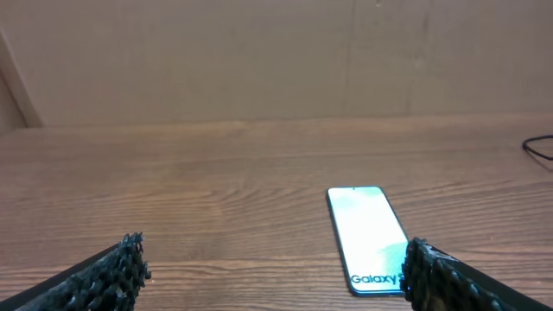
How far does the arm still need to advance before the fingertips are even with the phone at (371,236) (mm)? 166 mm
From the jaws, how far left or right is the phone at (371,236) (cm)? right: 10.4 cm
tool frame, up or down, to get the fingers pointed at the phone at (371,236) down
